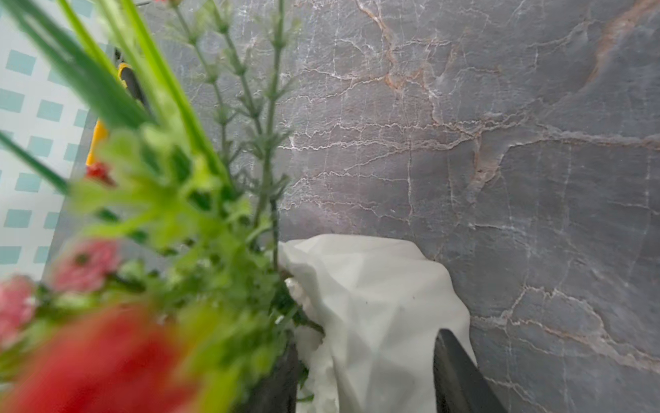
Point (320, 47) has a depth from the camera of 22.6 centimeters.
From point (423, 219) to point (554, 368) it is 7.4 centimeters.
How much farther point (459, 156) is than point (554, 368) from the camera: 2.9 centimeters.
Point (423, 219) lies at roughly 16.4 centimeters from the camera.
As for point (599, 55) and point (357, 20), the farther away is point (357, 20).
The range from the camera to point (25, 122) is 61.5 centimeters.
